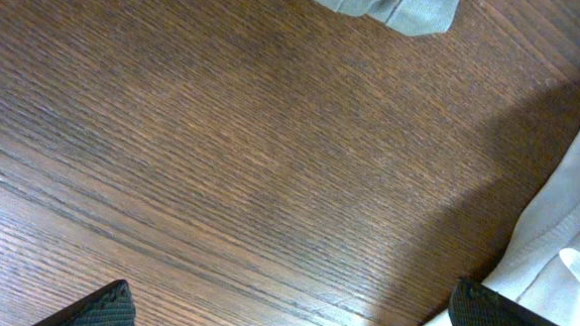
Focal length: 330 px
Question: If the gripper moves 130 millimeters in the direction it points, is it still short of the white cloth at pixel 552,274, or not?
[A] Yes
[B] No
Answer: [B] No

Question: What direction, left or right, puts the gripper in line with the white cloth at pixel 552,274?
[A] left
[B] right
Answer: [B] right

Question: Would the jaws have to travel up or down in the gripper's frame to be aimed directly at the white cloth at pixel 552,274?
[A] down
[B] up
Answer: [A] down

